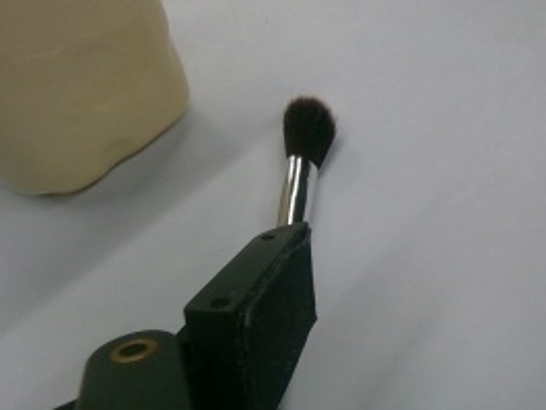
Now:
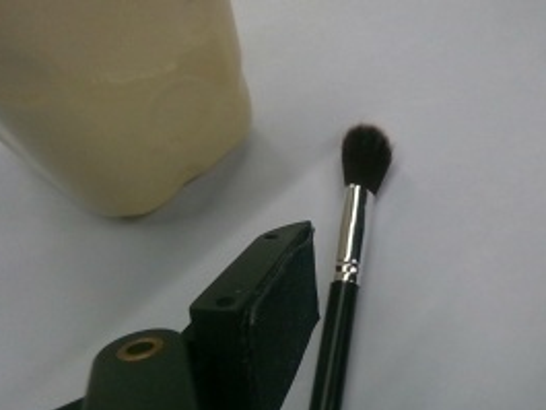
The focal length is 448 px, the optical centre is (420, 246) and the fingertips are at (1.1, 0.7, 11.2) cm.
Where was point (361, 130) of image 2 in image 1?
[301, 102]
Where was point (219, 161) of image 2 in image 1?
[155, 139]
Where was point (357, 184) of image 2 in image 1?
[298, 156]
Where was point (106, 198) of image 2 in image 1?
[27, 176]
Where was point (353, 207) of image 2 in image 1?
[294, 178]
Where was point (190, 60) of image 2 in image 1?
[113, 29]
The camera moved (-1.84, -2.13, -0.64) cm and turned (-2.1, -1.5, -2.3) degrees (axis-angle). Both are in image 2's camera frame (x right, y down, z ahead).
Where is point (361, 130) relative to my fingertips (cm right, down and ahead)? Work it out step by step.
Same point in image 1: (301, 102)
Lens distortion: small
Without the rotation = (301, 102) rotated by (2.1, 1.5, 2.3) degrees = (318, 80)
Shift in y = 80 − 130 = -50 px
Pixels from centre = 80 − 246 = -166 px
Depth = (focal length × move down − pixels from centre × move ahead) / shift = (448 × (-2.13) − (-166) × (-0.64)) / (-50) = (-954.24 − 106.24) / (-50) = -1060.48 / (-50) = 21.2 cm
Right of the camera = (x − centre x) × depth / focal length = (361 − 420) × 21.2 / 448 = -2.8 cm
Down from the camera = (y − centre y) × depth / focal length = (130 − 246) × 21.2 / 448 = -5.5 cm
From the fingertips = (right, down, depth) − fingertips = (-2.8, -5.5, 21.2) − (1.1, 0.7, 11.2) = (-3.9, -6.2, 10.0) cm
Between the fingers? no
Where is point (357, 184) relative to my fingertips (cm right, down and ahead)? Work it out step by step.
Same point in image 1: (298, 156)
Lens distortion: small
Without the rotation = (298, 156) rotated by (2.1, 1.5, 2.3) degrees = (314, 135)
Shift in y = 135 − 184 = -49 px
Pixels from centre = 135 − 246 = -111 px
Depth = (focal length × move down − pixels from centre × move ahead) / shift = (448 × (-2.13) − (-111) × (-0.64)) / (-49) = (-954.24 − 71.04) / (-49) = -1025.28 / (-49) = 20.9 cm
Right of the camera = (x − centre x) × depth / focal length = (357 − 420) × 20.9 / 448 = -2.9 cm
Down from the camera = (y − centre y) × depth / focal length = (184 − 246) × 20.9 / 448 = -2.9 cm
From the fingertips = (right, down, depth) − fingertips = (-2.9, -2.9, 20.9) − (1.1, 0.7, 11.2) = (-4.0, -3.6, 9.7) cm
Between the fingers? no
